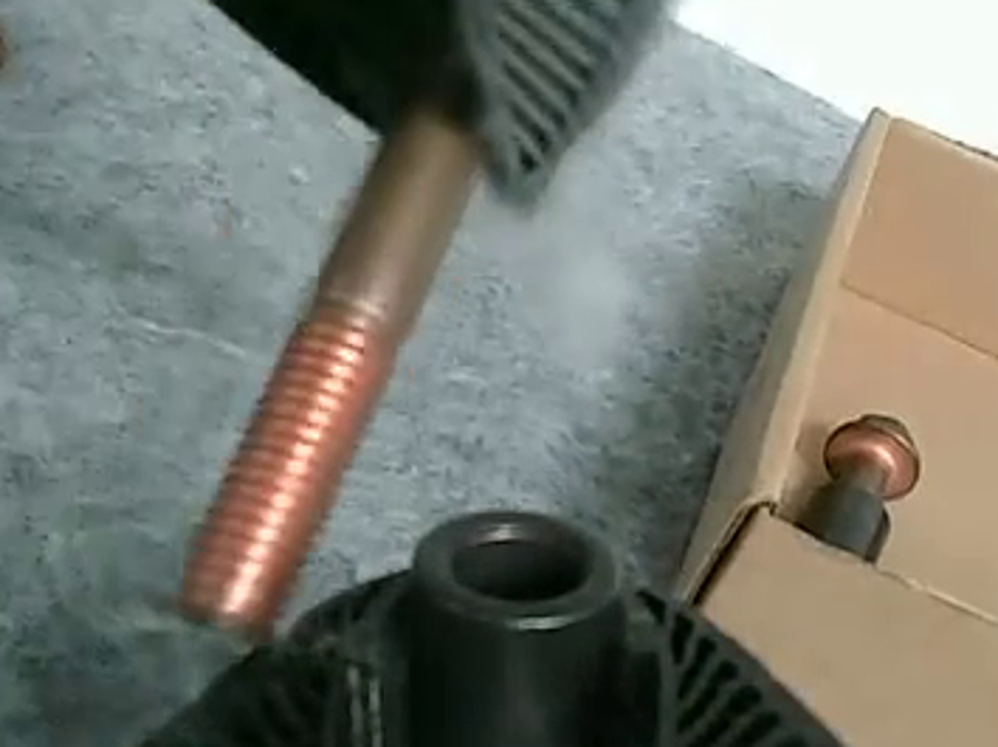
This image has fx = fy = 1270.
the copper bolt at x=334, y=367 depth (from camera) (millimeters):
107
